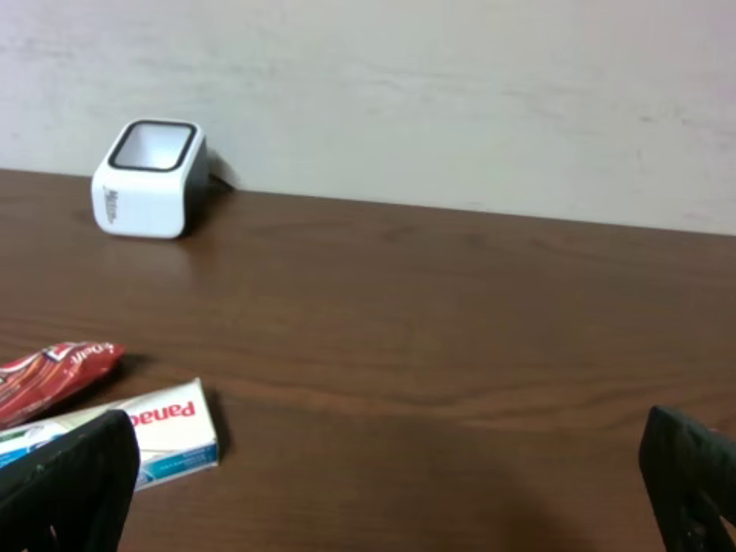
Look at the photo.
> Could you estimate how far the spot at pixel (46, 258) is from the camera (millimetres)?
approx. 444mm
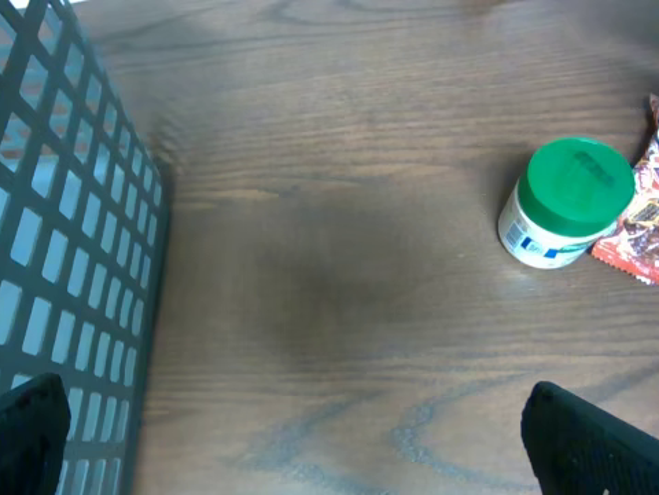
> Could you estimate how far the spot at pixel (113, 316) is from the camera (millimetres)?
approx. 281mm
